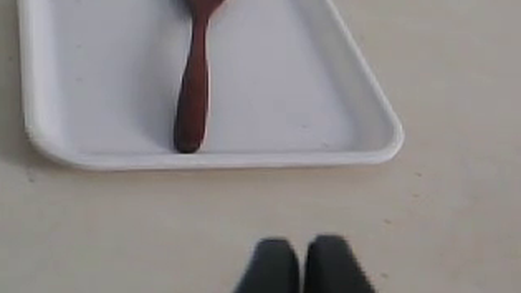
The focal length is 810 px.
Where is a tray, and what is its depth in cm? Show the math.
Position in the image: (105, 22)
Endpoints: (20, 36), (346, 30)
Size in the image = √((346 - 20)² + (36 - 30)²) = 326 px
True size ≈ 19.9 cm
Distance from the camera = focal length · true size / size in the image = 810 · 19.9 / 326 = 49.4 cm
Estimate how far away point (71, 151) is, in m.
0.380
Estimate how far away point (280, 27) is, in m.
0.524
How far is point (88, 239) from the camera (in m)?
0.349
